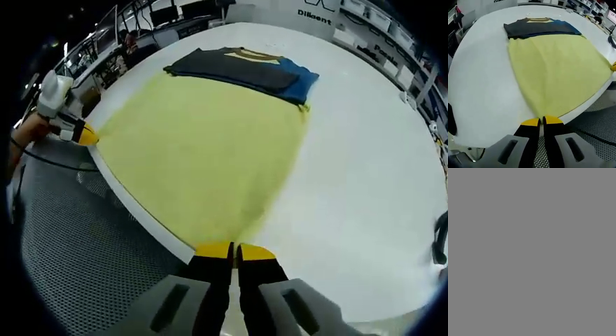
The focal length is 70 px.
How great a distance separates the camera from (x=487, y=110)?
129 millimetres

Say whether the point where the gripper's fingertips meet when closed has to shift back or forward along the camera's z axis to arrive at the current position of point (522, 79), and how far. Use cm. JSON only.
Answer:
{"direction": "forward", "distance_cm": 3.0}

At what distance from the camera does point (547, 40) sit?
20.4 centimetres

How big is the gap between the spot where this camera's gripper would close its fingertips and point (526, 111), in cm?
1.9

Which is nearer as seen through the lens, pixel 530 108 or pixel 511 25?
pixel 530 108

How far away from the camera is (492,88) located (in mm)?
146

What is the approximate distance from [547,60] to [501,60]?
0.118 m

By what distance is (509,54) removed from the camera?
180 millimetres

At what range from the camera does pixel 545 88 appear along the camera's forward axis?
5.82 inches

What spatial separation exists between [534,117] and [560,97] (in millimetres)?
66

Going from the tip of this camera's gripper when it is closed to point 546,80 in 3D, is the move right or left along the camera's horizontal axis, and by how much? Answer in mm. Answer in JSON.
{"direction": "right", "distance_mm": 23}

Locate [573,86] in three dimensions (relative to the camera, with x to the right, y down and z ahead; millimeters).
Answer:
(96, 4, 152)

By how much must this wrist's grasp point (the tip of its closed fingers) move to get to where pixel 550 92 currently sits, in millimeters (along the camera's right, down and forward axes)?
(30, -33, 21)

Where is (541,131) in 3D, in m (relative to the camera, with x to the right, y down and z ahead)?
(0.015, 0.087, 0.116)

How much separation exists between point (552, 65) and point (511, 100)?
122 millimetres

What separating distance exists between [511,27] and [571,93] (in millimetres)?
316

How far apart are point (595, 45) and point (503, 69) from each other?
0.427m

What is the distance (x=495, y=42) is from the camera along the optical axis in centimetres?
20.3

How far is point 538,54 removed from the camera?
18.1cm

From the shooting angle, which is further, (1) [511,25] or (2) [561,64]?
(1) [511,25]

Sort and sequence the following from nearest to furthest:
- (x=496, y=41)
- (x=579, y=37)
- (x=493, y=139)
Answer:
(x=493, y=139) < (x=496, y=41) < (x=579, y=37)

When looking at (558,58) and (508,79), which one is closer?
(508,79)

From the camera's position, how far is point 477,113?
0.408 ft

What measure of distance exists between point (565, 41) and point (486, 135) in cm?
35.5

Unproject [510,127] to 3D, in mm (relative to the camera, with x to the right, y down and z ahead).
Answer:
(-42, 83, 120)

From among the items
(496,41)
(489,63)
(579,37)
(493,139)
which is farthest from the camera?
(579,37)

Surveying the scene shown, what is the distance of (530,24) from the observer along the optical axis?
239mm
